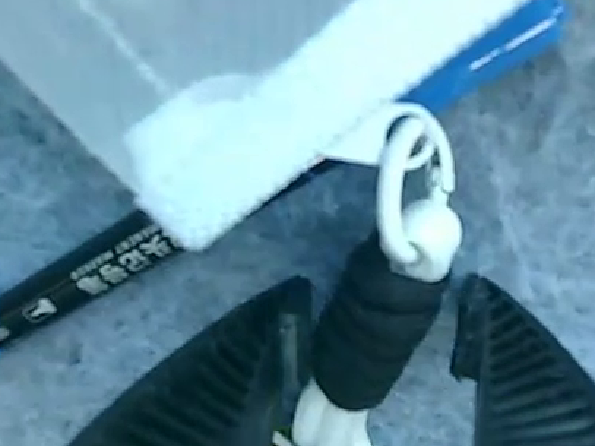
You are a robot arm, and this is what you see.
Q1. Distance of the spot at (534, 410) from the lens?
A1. about 9.0cm

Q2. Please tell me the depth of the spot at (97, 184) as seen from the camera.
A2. about 11.8cm

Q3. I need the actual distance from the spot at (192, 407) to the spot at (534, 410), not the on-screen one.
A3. about 4.7cm

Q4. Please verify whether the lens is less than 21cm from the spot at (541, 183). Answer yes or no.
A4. yes

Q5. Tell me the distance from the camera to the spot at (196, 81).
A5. about 10.8cm

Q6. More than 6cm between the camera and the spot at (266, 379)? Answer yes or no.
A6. yes

